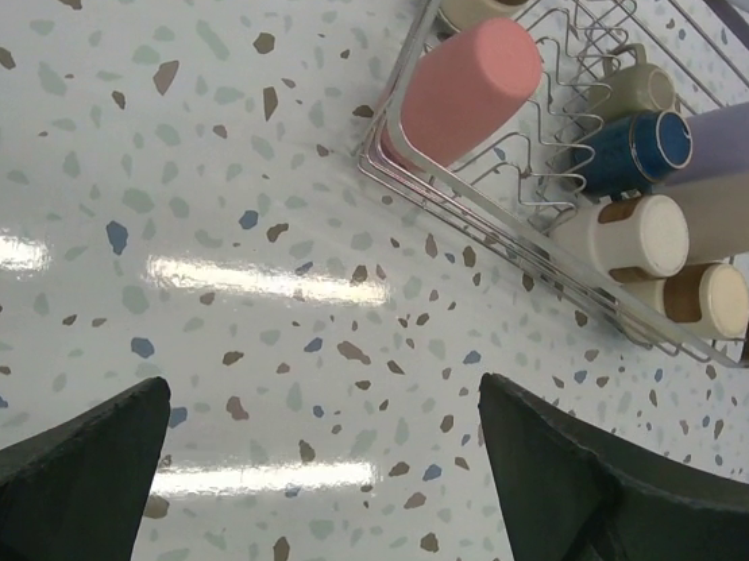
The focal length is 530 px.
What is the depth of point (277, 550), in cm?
37.3
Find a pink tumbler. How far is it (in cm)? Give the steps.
Pixel: (475, 80)
Edges: (437, 47), (500, 126)
Apparent size = sqrt((500 - 437)^2 + (126 - 47)^2) = 101 px
Physical size: about 6.6 cm
Distance from the camera = focal length * physical size / apparent size = 530 * 6.6 / 101 = 34.6 cm
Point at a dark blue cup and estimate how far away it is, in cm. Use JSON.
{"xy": [644, 147], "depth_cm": 42.5}
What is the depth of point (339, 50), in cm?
41.8
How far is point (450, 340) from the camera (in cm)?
45.0
